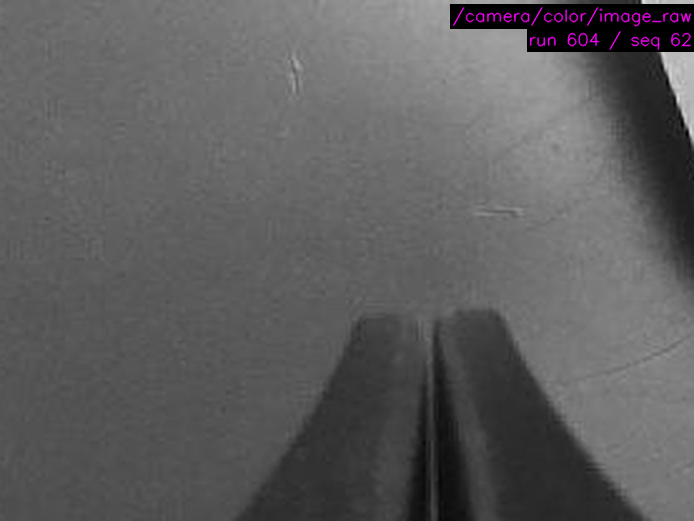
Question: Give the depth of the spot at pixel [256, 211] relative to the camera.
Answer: 25.7 centimetres

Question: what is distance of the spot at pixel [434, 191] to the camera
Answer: 25.3 centimetres

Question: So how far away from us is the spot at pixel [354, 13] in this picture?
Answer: 24.9 centimetres

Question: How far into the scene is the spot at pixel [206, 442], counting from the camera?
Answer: 26.5 centimetres

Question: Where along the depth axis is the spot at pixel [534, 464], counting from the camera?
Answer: 9.0 centimetres

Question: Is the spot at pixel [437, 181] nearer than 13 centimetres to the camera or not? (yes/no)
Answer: No

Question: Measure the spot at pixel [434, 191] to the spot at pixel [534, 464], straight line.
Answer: 16.6 centimetres

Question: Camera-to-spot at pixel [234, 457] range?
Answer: 26.5 centimetres

